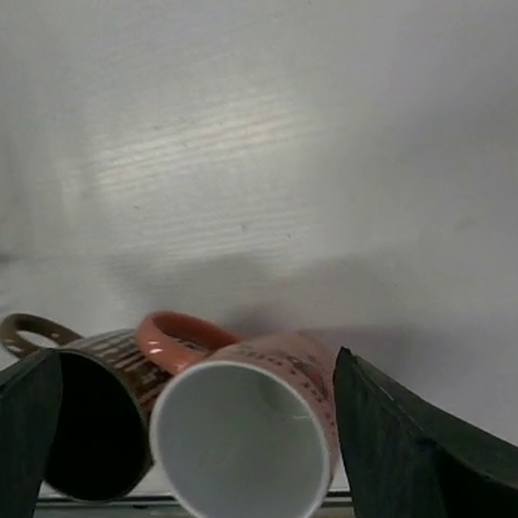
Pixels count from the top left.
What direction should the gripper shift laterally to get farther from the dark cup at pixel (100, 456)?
right

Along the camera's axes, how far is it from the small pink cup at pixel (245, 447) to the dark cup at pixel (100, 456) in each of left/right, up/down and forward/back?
left: 63mm; down: 8mm; forward: 15mm

